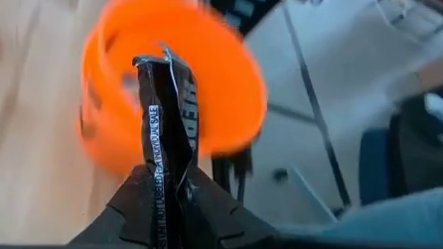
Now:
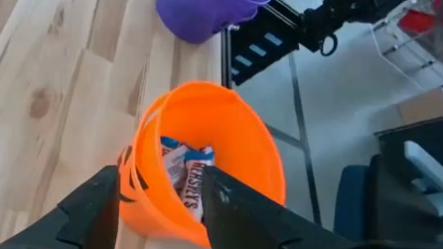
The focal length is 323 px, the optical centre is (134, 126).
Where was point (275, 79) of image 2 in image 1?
[280, 63]
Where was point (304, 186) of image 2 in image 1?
[325, 164]
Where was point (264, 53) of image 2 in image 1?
[252, 9]
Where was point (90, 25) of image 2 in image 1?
out of view
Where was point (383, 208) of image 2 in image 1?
[410, 168]
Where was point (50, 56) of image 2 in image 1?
[3, 5]
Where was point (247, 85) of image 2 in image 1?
hidden
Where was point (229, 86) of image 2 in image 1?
hidden
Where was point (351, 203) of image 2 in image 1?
[374, 168]
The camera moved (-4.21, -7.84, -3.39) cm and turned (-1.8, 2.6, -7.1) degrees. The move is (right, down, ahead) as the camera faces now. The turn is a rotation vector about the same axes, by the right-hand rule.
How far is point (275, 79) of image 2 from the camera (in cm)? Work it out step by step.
In image 1: (280, 63)
Lens distortion: small
With the camera's turn undone = (280, 63) rotated by (1.8, -2.6, 7.1) degrees = (271, 71)
Shift in y = 71 − 79 = -8 px, too small to triangulate
Estimated depth ≈ 239.0 cm
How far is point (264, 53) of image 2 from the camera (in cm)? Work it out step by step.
In image 1: (252, 9)
Lens distortion: small
With the camera's turn undone = (252, 9) rotated by (1.8, -2.6, 7.1) degrees = (251, 14)
Shift in y = 14 − 53 = -39 px
Pixels from centre = 14 − 126 = -112 px
Depth = (focal length × move down − pixels from centre × move ahead) / shift = (323 × (-7.84) − (-112) × (-3.39)) / (-39) = (-2532.32 − 379.68) / (-39) = -2912 / (-39) = 74.7 cm
